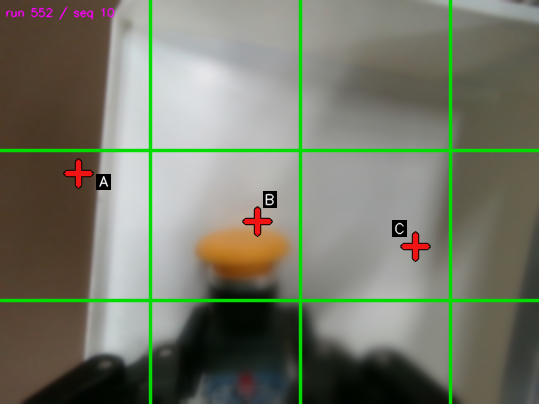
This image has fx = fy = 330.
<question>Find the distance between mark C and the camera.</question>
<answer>163 mm</answer>
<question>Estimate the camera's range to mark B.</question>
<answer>154 mm</answer>
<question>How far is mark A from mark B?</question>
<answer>282 mm</answer>
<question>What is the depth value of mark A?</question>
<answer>348 mm</answer>
